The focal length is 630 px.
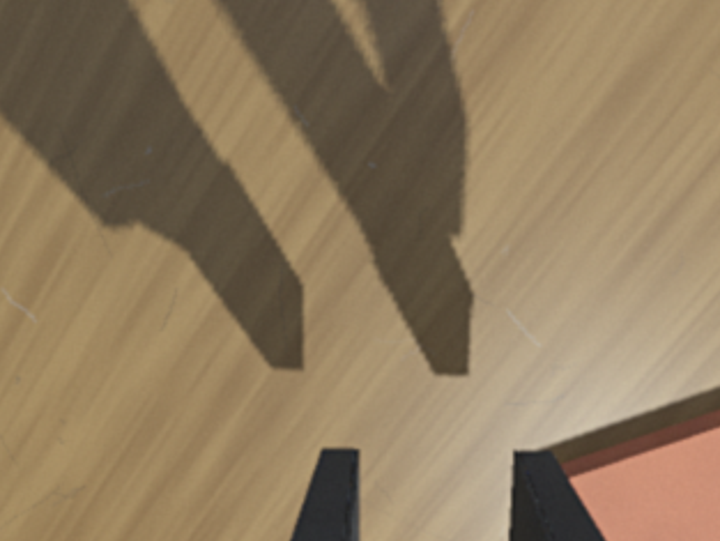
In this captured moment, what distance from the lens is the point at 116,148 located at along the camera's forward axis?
0.512 ft

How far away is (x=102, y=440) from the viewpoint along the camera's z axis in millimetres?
177

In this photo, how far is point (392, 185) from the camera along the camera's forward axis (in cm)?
15.3

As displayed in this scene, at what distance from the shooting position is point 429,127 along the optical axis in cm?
14.9

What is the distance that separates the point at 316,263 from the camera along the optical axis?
0.523 ft

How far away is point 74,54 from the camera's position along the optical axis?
0.15 meters

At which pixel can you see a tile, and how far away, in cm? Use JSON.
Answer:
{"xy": [711, 507], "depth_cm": 16.1}

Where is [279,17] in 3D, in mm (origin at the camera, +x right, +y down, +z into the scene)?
(-18, -58, 145)

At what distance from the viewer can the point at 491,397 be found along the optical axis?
0.542 ft

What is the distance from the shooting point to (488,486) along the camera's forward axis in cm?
17.2
